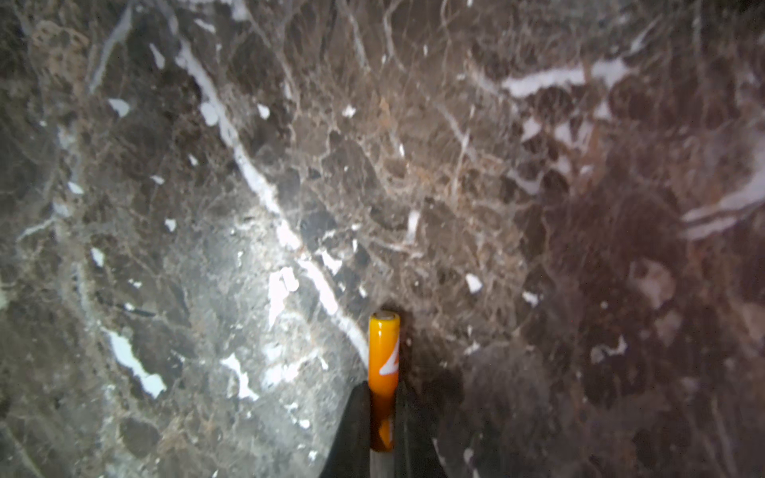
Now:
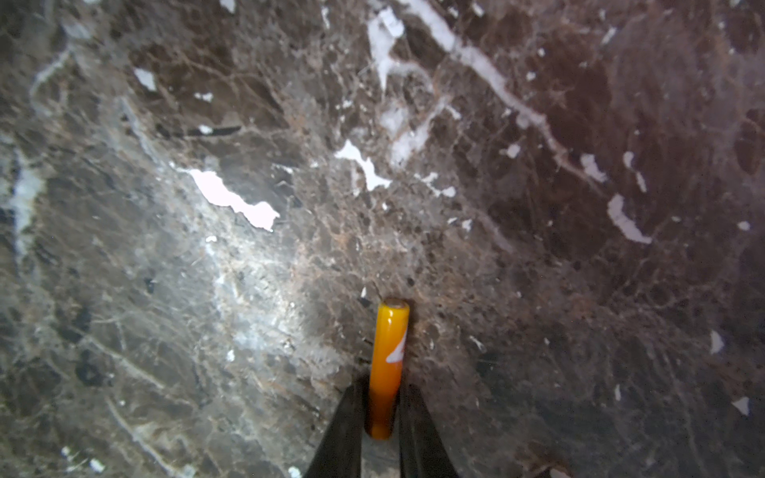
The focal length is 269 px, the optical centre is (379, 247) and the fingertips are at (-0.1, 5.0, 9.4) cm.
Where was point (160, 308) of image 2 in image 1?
[59, 423]
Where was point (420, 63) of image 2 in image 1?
[304, 315]
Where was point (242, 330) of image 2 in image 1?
[113, 464]
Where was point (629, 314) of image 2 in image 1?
out of view
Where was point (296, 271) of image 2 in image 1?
[167, 436]
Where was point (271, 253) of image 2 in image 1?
[152, 415]
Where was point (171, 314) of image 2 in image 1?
[66, 431]
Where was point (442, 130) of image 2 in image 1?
[309, 372]
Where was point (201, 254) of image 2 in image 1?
[100, 395]
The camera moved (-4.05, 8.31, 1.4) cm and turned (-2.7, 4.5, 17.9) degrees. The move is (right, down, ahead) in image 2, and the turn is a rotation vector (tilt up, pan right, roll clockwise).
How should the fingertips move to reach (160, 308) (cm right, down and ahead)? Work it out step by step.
In image 1: (59, 423)
Lens distortion: small
Corrected for the turn = (59, 423) rotated by (2.7, -4.5, -17.9) degrees = (92, 517)
Parallax in y = 517 - 308 = 209 px
Pixels from centre = 517 - 247 = 270 px
Depth = (focal length * move down - pixels from centre * move ahead) / parallax = (269 * 8.31 - 270 * 1.4) / 209 = (2235.39 - 378) / 209 = 1857.39 / 209 = 8.9 cm
Right of the camera = (x - centre x) * depth / focal length = (160 - 379) * 8.9 / 269 = -7.2 cm
Down from the camera = (y - centre y) * depth / focal length = (308 - 247) * 8.9 / 269 = 2.0 cm
Offset = (right, down, depth) - fingertips = (-7.2, 2.0, 8.9) - (-0.1, 5.0, 9.4) = (-7.1, -3.0, -0.5) cm
Is that point where the fingertips would close? no
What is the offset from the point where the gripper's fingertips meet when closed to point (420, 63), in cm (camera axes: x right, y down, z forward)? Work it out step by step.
In image 1: (304, 315)
Lens distortion: small
Corrected for the turn = (304, 315) rotated by (2.7, -4.5, -17.9) degrees = (305, 326)
Parallax in y = 326 - 63 = 263 px
Pixels from centre = 326 - 247 = 79 px
Depth = (focal length * move down - pixels from centre * move ahead) / parallax = (269 * 8.31 - 79 * 1.4) / 263 = (2235.39 - 110.6) / 263 = 2124.79 / 263 = 8.1 cm
Right of the camera: about 1.3 cm
Down from the camera: about -5.2 cm
Offset = (right, down, depth) - fingertips = (1.3, -5.2, 8.1) - (-0.1, 5.0, 9.4) = (1.4, -10.2, -1.3) cm
Is that point where the fingertips would close? no
